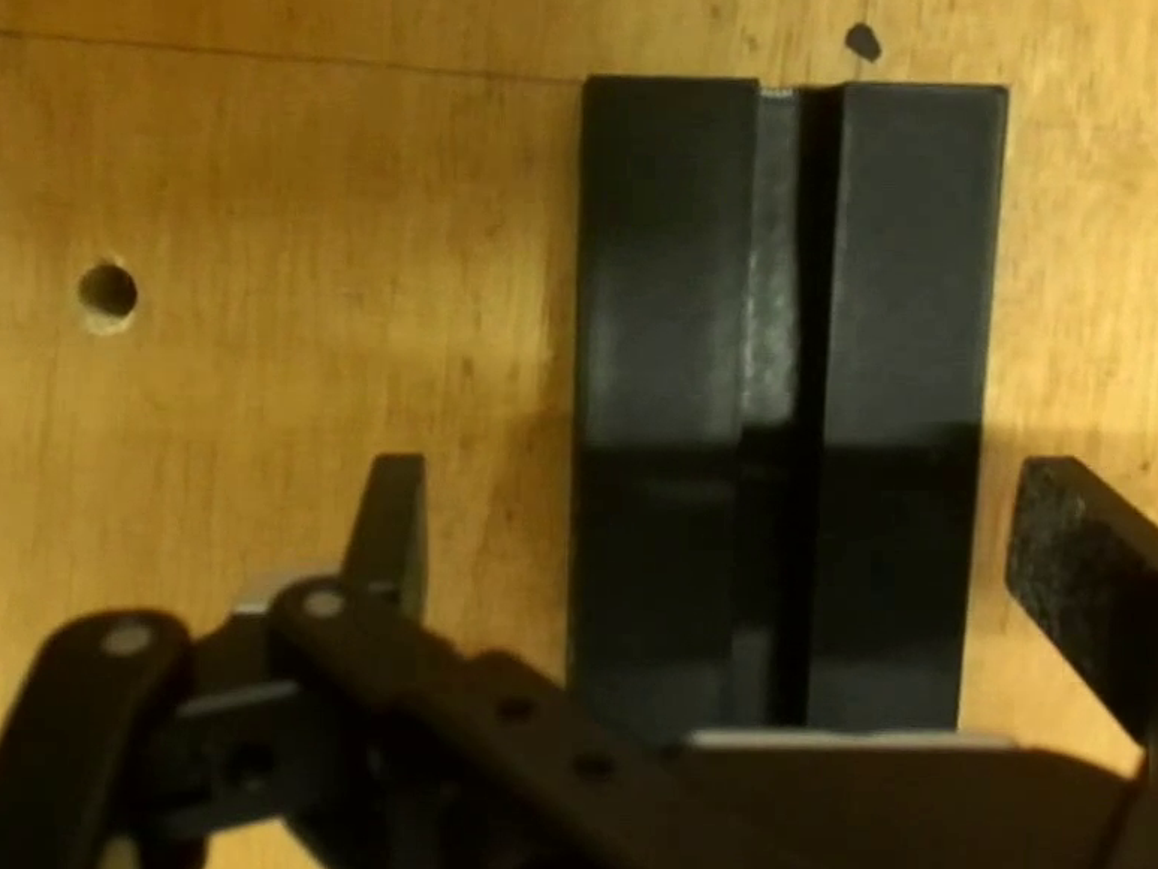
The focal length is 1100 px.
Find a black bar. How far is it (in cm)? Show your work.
Pixel: (668, 127)
Opposite edges: (577, 406), (740, 413)
Size in the image = √((740 - 577)² + (413 - 406)²) = 163 px
Physical size ≈ 2.5 cm
Distance = focal length · physical size / size in the image = 1100 · 2.5 / 163 = 16.9 cm
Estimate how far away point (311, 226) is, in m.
0.179
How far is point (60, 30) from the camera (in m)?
0.173
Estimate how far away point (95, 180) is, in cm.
17.7
